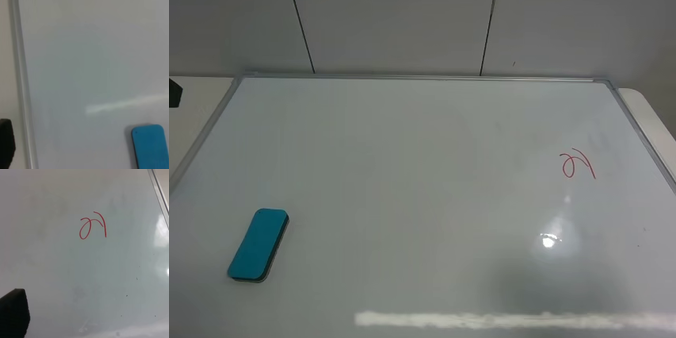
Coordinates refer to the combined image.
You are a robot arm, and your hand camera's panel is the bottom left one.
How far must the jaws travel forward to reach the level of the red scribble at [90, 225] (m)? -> about 0.349 m
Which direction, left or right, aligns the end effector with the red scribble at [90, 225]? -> left
